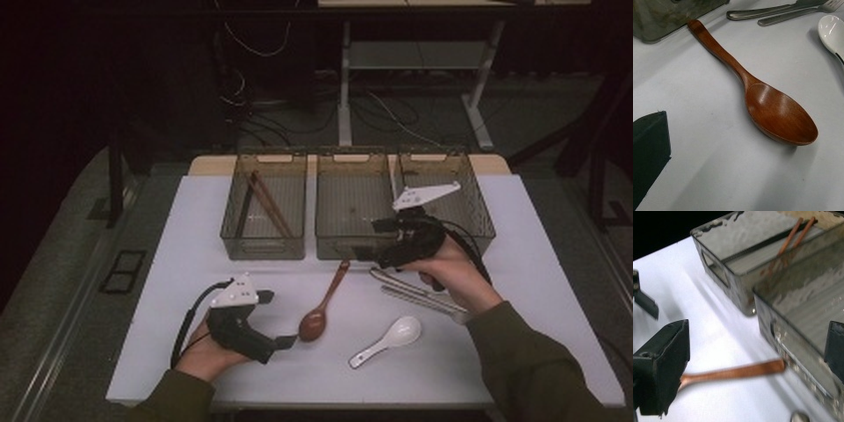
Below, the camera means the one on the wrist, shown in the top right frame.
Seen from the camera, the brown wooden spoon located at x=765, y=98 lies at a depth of 15.1 centimetres.
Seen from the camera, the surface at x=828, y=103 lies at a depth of 17.7 centimetres.
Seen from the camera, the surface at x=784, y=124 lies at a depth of 13.6 centimetres.
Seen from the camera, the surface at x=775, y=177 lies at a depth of 12.8 centimetres.
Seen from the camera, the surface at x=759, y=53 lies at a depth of 21.0 centimetres.
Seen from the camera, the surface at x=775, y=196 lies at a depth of 12.0 centimetres.
